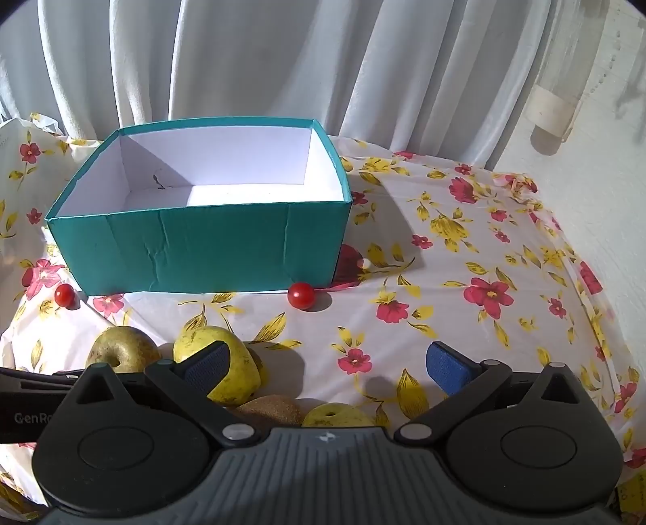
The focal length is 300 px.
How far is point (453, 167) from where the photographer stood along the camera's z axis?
598 millimetres

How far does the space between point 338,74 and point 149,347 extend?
52.9cm

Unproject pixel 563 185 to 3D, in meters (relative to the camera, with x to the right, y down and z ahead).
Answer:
(0.488, -0.179, 0.460)

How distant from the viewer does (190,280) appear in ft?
0.887

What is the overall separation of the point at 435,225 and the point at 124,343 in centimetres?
42.5

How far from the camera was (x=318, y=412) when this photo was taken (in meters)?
0.190

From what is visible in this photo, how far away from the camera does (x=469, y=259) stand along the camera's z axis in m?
0.398

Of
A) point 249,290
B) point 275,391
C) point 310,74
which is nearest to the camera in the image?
point 275,391

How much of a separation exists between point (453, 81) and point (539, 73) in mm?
223

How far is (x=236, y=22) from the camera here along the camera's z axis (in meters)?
0.352

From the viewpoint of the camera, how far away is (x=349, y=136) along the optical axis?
58.0 centimetres

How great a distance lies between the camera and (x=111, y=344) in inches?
6.98

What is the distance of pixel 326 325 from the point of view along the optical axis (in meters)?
0.289

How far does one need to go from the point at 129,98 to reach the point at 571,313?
0.828m

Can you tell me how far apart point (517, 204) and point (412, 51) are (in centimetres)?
38.9

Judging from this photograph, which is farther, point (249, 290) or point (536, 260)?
point (536, 260)

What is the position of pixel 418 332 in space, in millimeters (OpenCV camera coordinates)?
(95, 63, 300)

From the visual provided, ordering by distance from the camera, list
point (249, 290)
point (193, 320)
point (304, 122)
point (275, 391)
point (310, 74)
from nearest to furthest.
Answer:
point (275, 391) → point (193, 320) → point (249, 290) → point (304, 122) → point (310, 74)

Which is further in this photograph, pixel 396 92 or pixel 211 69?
pixel 396 92

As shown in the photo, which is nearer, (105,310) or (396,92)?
(105,310)

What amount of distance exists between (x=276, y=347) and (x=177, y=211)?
0.146 meters

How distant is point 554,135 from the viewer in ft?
1.496

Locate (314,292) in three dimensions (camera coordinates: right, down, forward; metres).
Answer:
(-0.012, 0.020, 0.294)
